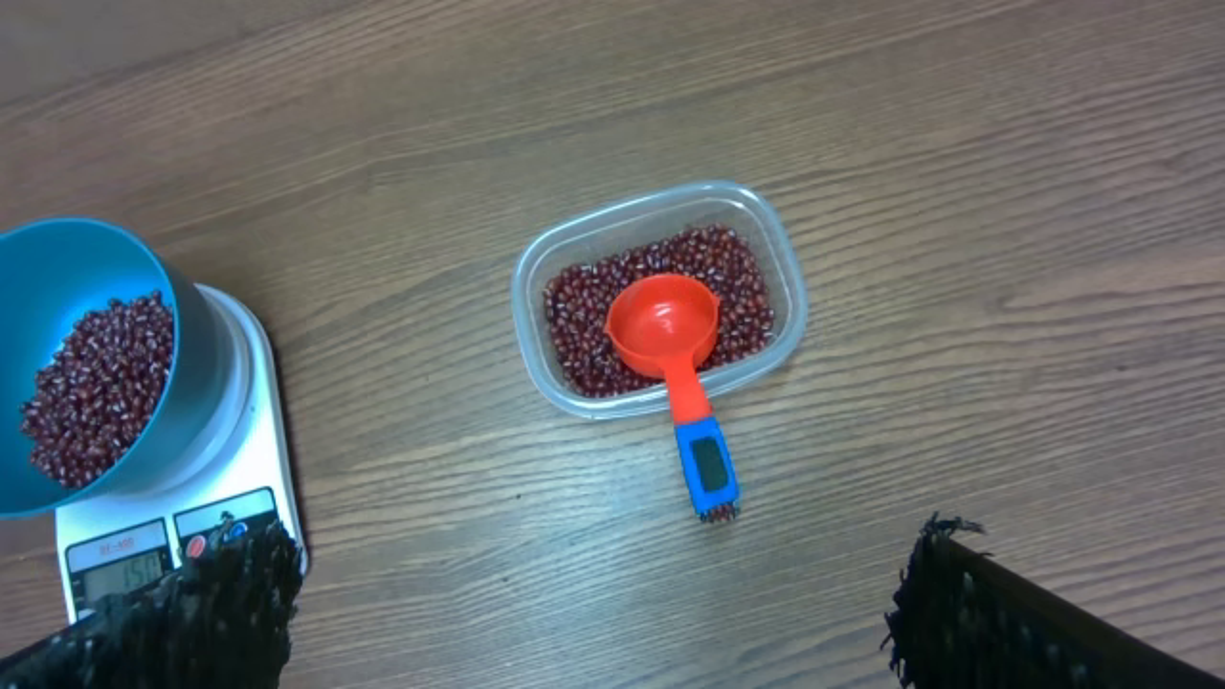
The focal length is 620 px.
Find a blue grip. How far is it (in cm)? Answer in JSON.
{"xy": [709, 467], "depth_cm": 29.6}
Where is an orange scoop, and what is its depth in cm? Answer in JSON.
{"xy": [661, 326], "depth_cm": 38.1}
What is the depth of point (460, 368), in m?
0.424
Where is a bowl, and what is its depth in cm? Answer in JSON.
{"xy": [79, 261], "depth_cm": 38.7}
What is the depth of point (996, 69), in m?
0.439
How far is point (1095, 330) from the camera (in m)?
0.388
